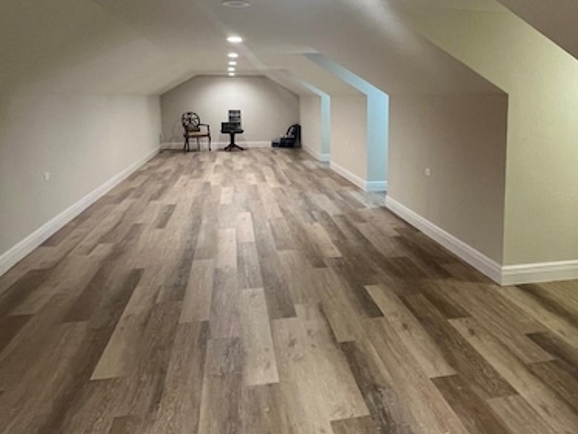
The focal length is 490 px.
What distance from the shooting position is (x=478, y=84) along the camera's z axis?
11.6 ft

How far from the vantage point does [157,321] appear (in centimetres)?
330

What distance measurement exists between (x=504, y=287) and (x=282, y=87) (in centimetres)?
1092

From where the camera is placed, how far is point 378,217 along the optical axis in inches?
229

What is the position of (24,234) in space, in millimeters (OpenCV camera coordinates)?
(-2349, 132, 4727)

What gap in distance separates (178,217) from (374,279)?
2.91 meters

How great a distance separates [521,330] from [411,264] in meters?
1.33

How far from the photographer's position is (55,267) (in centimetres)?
440

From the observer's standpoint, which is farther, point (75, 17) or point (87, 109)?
point (87, 109)

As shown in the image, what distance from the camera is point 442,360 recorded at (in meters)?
2.68

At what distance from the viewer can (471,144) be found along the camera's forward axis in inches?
157

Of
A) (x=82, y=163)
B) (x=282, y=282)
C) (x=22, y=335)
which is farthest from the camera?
(x=82, y=163)

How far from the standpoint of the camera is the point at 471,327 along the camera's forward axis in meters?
3.03

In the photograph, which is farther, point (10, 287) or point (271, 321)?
point (10, 287)

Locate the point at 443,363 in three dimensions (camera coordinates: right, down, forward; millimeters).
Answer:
(844, 783, 2648)

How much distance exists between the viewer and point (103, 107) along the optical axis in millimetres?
7184

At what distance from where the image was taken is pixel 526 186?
3.53 metres

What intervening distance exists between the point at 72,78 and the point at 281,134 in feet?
29.2

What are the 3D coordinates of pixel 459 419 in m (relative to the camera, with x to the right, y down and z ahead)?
(0.77, 0.89, 2.20)

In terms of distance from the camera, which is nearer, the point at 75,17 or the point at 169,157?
the point at 75,17

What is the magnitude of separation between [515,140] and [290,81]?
7.86 m

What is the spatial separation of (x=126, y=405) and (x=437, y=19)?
9.47ft

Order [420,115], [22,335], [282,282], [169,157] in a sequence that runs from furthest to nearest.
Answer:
[169,157] > [420,115] > [282,282] > [22,335]
